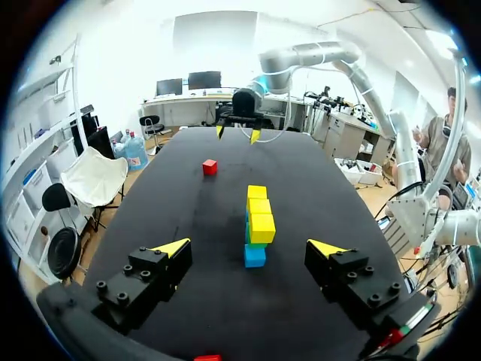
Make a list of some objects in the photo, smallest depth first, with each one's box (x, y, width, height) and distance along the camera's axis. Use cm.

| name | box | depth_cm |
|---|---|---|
| yellow cube | [249, 214, 27, 30] | 19.7 |
| blue cube | [244, 244, 22, 24] | 22.5 |
| yellow cube | [248, 199, 24, 15] | 23.2 |
| red cube | [202, 159, 15, 16] | 42.2 |
| plastic water bottle | [113, 139, 13, 20] | 142.9 |
| plastic water bottle | [125, 132, 23, 38] | 164.3 |
| white storage bin | [334, 158, 30, 27] | 172.6 |
| black office chair | [139, 115, 26, 41] | 177.2 |
| white storage bin | [357, 160, 25, 25] | 177.6 |
| computer monitor | [188, 71, 33, 19] | 245.4 |
| computer monitor | [156, 78, 27, 18] | 248.3 |

